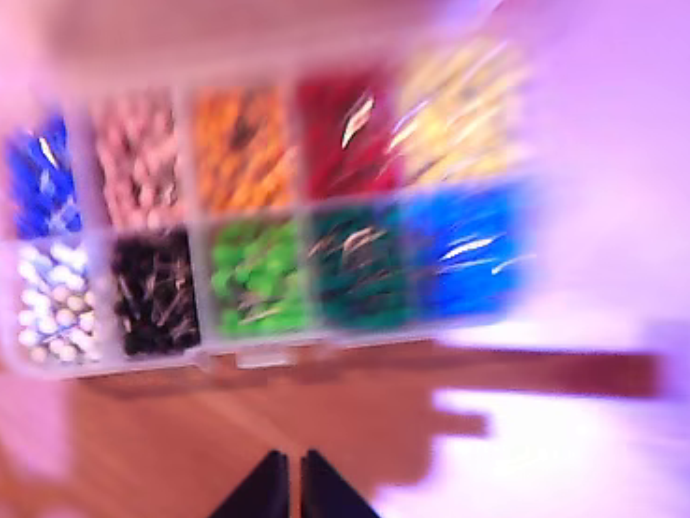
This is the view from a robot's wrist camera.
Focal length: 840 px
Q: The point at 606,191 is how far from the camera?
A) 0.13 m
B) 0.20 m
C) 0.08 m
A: B
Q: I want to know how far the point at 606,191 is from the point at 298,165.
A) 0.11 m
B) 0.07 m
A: B
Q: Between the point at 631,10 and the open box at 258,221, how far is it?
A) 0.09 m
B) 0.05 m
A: A
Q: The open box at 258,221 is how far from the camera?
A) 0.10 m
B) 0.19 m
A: B
